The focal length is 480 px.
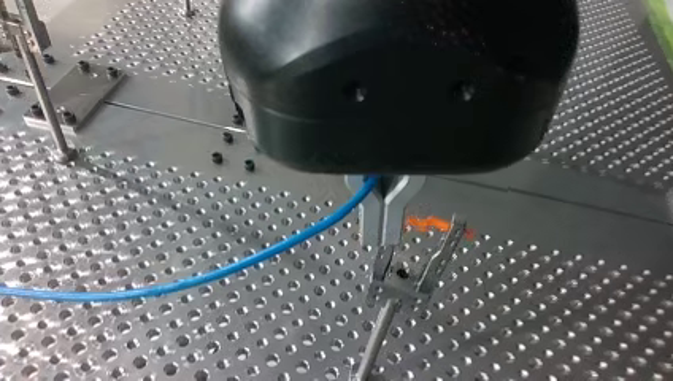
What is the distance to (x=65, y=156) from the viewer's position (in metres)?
0.414

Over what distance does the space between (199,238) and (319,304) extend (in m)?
0.109

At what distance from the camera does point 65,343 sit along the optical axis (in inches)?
12.15

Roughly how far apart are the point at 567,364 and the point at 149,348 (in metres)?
0.288

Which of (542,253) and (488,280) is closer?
(488,280)

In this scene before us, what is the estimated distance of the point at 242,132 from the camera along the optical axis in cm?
47.4

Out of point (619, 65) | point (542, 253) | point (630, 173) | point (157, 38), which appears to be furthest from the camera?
point (619, 65)

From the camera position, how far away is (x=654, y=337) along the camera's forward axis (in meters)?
0.372

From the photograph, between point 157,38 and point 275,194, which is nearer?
point 275,194

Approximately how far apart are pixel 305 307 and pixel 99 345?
0.446 feet

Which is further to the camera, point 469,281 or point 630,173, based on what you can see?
point 630,173

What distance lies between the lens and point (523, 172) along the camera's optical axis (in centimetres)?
48.9

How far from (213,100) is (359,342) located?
0.299 meters

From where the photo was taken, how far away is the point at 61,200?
0.387 metres

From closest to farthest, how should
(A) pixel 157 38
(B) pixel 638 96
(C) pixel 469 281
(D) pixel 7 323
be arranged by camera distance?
1. (D) pixel 7 323
2. (C) pixel 469 281
3. (A) pixel 157 38
4. (B) pixel 638 96

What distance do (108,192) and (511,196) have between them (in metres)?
0.361

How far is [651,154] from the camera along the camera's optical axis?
54.2 centimetres

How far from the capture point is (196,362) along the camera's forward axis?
311 mm

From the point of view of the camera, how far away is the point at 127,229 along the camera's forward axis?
0.376 meters

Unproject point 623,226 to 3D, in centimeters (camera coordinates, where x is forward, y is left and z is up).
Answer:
(45.5, -26.5, -2.3)

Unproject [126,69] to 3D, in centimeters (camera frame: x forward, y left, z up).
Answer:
(51.8, 22.9, 14.1)

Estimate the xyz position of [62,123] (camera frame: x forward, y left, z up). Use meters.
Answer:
(0.441, 0.253, 0.071)

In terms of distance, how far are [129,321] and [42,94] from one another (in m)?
0.192
